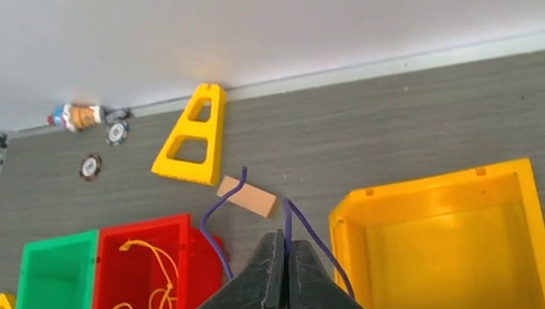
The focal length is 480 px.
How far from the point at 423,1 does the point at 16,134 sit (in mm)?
682

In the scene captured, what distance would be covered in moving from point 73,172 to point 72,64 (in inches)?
6.71

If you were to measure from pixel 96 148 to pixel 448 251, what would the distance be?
50.8cm

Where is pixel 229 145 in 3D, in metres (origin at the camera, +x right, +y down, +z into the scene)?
(-0.051, -0.010, 0.586)

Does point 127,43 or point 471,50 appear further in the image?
point 127,43

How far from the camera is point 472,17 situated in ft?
1.487

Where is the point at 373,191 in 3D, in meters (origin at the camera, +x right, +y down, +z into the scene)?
(0.084, 0.031, 0.393)

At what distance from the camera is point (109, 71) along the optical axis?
62.3cm

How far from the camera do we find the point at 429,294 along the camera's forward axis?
410 millimetres

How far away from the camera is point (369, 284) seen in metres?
0.434

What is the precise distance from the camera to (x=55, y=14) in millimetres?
527

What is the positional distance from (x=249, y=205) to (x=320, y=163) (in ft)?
0.295

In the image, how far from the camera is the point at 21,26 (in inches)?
21.68

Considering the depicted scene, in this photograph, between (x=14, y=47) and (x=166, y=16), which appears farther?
(x=14, y=47)

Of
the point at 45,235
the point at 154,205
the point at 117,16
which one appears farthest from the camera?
the point at 45,235

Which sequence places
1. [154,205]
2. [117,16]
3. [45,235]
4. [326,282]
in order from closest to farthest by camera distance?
1. [326,282]
2. [117,16]
3. [154,205]
4. [45,235]

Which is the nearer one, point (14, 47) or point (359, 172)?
point (359, 172)

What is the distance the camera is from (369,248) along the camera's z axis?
1.476ft

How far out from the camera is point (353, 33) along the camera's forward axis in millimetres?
500

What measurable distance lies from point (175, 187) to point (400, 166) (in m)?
0.284

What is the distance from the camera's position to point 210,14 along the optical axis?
49.7 cm

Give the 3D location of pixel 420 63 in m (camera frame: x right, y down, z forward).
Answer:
(0.156, -0.094, 0.502)

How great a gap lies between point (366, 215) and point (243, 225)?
16.0cm
